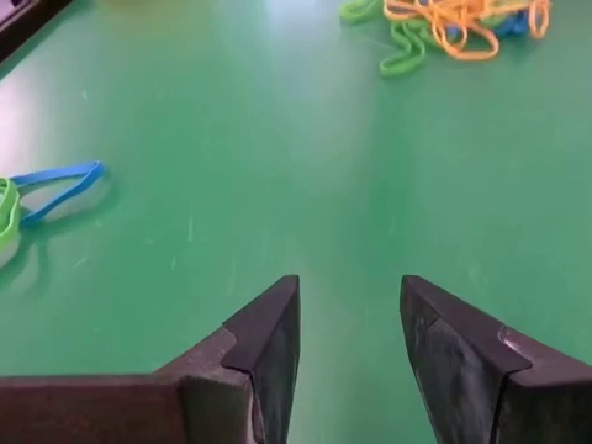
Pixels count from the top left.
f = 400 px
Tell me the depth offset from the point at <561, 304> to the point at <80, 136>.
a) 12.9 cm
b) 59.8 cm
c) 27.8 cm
a)
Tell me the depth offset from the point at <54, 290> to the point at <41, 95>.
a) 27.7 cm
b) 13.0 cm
b)
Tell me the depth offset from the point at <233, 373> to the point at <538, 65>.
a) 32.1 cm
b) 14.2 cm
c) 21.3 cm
c)
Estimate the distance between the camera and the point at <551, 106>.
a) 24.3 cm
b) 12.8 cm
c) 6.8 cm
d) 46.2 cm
a)
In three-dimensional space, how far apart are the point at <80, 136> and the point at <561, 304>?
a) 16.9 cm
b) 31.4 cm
b)
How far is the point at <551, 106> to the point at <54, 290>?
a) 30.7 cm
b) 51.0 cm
a)
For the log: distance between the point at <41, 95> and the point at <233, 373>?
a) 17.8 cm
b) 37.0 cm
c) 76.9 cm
b)
